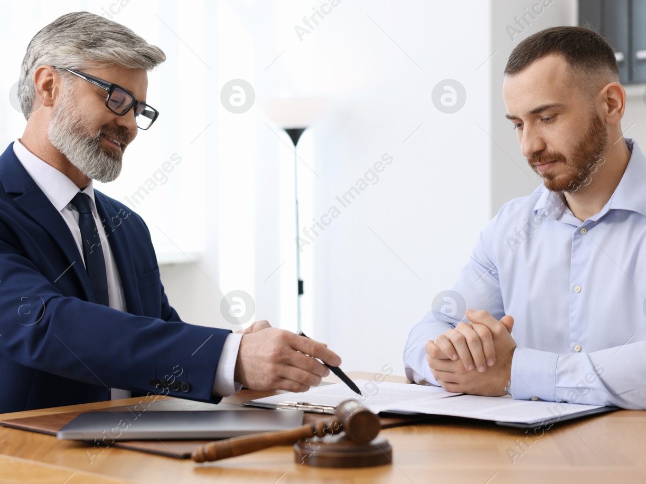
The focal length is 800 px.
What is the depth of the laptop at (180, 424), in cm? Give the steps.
Edge pixels: (62, 427), (304, 423)
Real size ≈ 33.2 cm
Apparent size = √((304 − 62)² + (427 − 423)²) = 242 px
Distance = focal length × real size / apparent size = 800 × 33.2 / 242 = 109.8 cm
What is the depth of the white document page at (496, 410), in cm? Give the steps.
Edge pixels: (385, 410), (606, 409)
Real size ≈ 33.6 cm
Apparent size = √((606 − 385)² + (410 − 409)²) = 221 px
Distance = focal length × real size / apparent size = 800 × 33.6 / 221 = 121.6 cm
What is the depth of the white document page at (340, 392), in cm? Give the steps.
Edge pixels: (269, 396), (456, 395)
Real size ≈ 31.9 cm
Apparent size = √((456 − 269)² + (396 − 395)²) = 187 px
Distance = focal length × real size / apparent size = 800 × 31.9 / 187 = 136.5 cm
